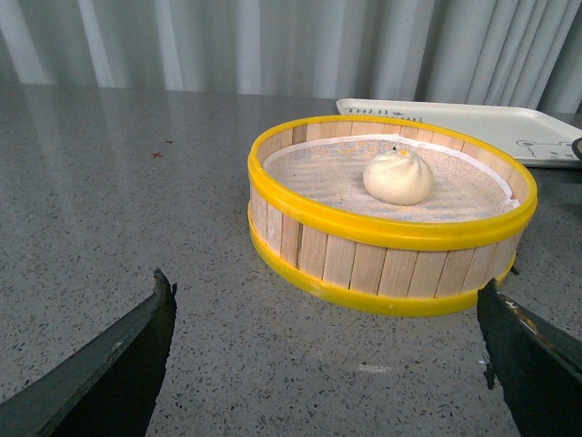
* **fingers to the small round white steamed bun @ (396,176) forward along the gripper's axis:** 8 inches
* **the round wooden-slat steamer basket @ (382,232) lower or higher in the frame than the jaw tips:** Higher
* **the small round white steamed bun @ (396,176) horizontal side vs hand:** Right
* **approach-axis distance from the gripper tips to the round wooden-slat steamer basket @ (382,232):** 4 inches
